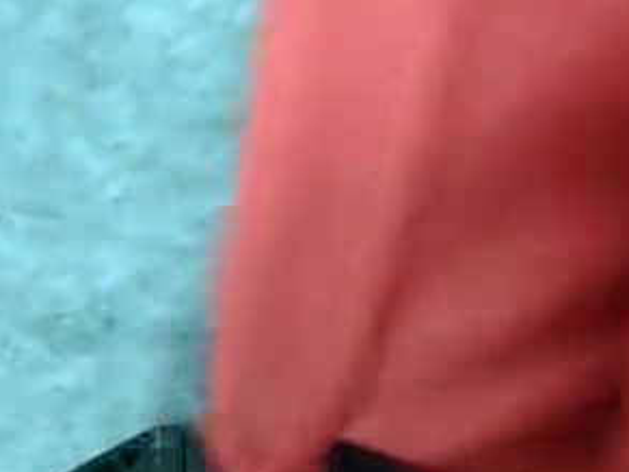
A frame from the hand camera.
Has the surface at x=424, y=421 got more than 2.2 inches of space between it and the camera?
Yes.

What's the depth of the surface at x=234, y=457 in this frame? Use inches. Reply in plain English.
Depth: 4.7 inches.

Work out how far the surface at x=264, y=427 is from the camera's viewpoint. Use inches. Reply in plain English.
About 4.7 inches.

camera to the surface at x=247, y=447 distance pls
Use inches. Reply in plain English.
I'd estimate 4.7 inches.

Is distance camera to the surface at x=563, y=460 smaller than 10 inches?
Yes.

